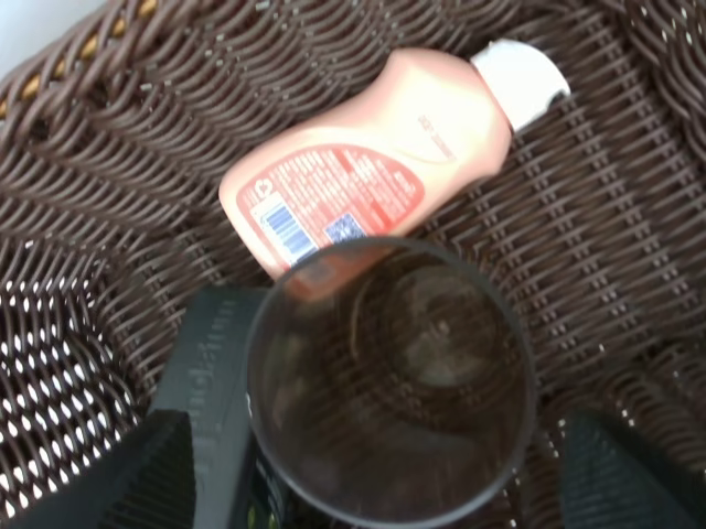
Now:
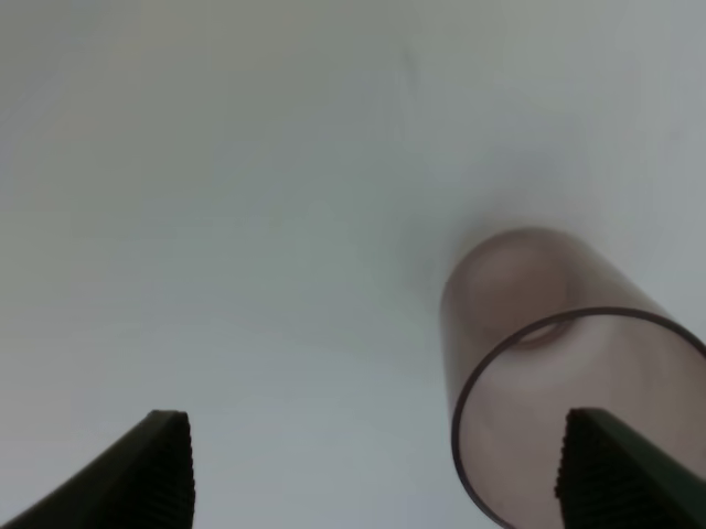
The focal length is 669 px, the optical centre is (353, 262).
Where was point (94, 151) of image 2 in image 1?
out of view
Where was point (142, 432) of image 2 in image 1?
on the gripper
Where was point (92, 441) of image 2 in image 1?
out of view
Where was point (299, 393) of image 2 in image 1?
out of view
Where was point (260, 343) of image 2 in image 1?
out of view
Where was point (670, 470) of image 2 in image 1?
on the gripper
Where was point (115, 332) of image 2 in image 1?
out of view
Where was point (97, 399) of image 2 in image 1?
out of view
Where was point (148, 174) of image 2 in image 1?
out of view
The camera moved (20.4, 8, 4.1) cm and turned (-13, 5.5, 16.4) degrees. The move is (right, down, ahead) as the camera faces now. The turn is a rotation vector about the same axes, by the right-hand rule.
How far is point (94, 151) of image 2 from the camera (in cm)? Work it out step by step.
Match in image 1: out of view, so can't triangulate
Depth by eye ≈ 24.7 cm
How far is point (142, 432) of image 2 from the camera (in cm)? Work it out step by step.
Match in image 1: it moves with the camera, so can't triangulate
Depth by eye ≈ 10.4 cm
